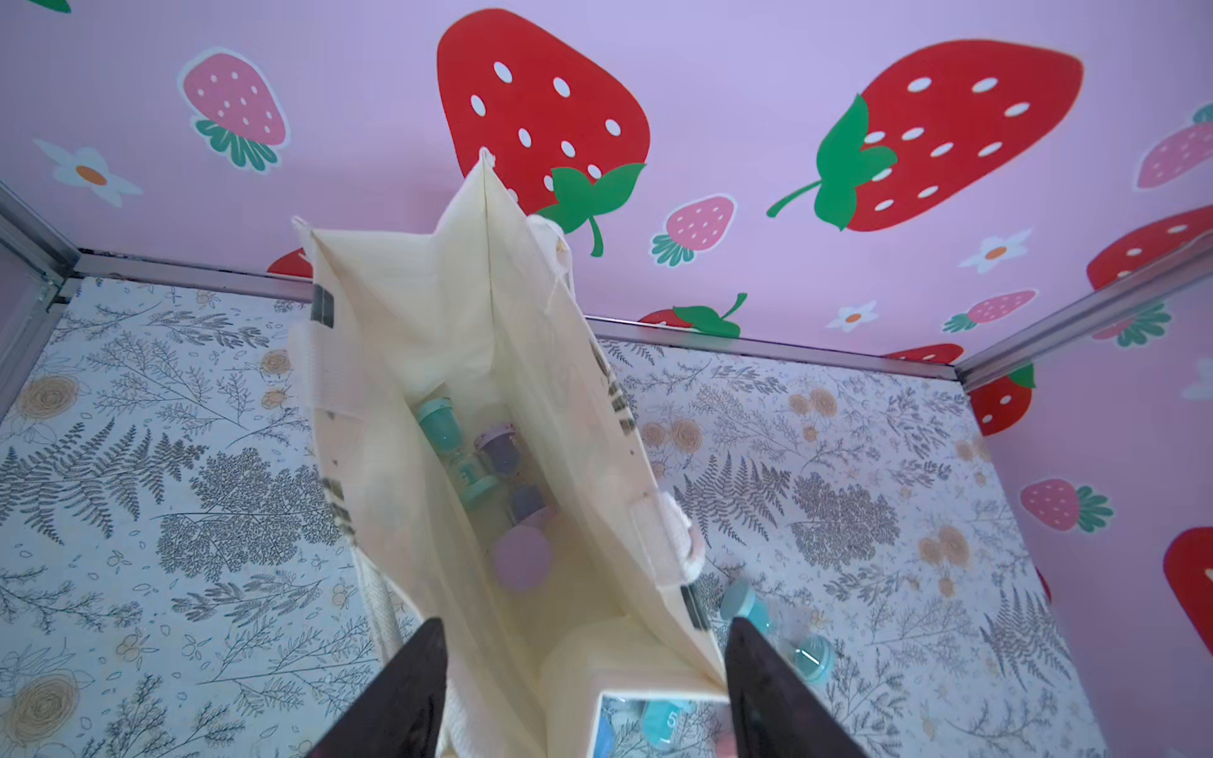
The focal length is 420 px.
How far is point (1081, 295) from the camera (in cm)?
52.0
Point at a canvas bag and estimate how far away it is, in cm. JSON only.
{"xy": [448, 311], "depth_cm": 29.8}
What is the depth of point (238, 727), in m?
0.32
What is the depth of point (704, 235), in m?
0.43
